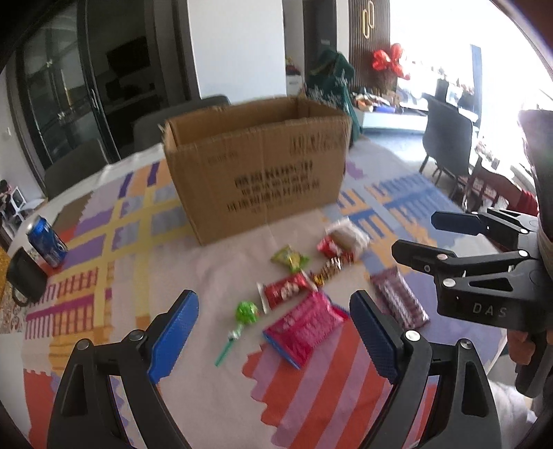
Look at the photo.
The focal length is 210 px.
<question>Estimate how far the red wrapper at (x=284, y=290) lies from the spot at (x=245, y=106) in the physical scene.</question>
<answer>about 28.7 cm</answer>
<question>Which of these two is further from the camera: the green lollipop at (x=246, y=312), the open cardboard box at (x=257, y=169)?</question>
<answer>the open cardboard box</answer>
<question>Which lies at the greater depth: the green packet at (x=289, y=257) or the red wrapper at (x=284, y=290)?</question>
<answer>the green packet</answer>
<question>Depth reading at the maroon striped packet at (x=401, y=298)?</question>
<answer>about 21.4 cm</answer>
<question>Is it the case that the spot at (x=245, y=106) lies farther from the camera than the spot at (x=371, y=197)? Answer yes or no.</question>
<answer>no</answer>
<question>How far into the scene is the pink packet at (x=306, y=326), counting from the camera?</question>
<answer>about 19.8 cm</answer>
<question>From the camera, how far is the spot at (x=317, y=387)?</question>
<answer>about 16.6 cm</answer>
